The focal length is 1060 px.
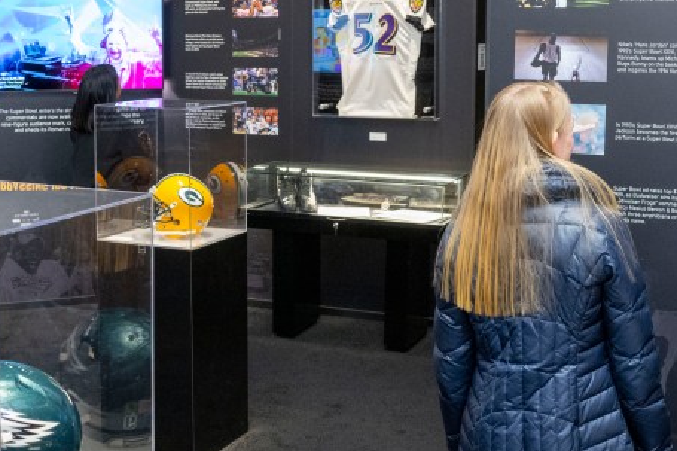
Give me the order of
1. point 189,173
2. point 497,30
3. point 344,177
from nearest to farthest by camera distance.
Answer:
1. point 497,30
2. point 189,173
3. point 344,177

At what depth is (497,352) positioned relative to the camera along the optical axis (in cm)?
240

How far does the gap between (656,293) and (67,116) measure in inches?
172

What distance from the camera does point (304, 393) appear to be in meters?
5.55

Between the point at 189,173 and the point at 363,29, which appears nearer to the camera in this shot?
the point at 189,173

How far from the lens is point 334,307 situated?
23.7 ft

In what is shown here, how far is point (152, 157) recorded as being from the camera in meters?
4.56

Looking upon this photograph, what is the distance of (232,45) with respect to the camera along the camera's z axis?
7.08m

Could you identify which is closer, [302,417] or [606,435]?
[606,435]

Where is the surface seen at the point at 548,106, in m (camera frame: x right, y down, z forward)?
(0.47, -0.27, 2.38)

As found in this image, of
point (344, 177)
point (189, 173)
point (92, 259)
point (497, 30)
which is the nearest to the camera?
point (92, 259)

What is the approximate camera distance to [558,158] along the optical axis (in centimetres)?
242

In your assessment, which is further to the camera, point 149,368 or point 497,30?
point 497,30

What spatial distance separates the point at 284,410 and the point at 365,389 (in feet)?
1.77

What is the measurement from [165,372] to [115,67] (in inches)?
118

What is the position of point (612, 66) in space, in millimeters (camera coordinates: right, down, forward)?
(957, -558, 3695)

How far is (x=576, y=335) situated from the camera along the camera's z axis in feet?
7.74

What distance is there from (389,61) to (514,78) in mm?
2820

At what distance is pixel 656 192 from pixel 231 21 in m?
4.03

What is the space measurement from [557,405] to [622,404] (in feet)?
0.55

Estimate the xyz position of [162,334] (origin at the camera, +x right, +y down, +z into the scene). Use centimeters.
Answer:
(-74, 45, 452)

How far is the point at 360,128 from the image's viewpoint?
6817 millimetres

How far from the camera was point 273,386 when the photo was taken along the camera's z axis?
567cm
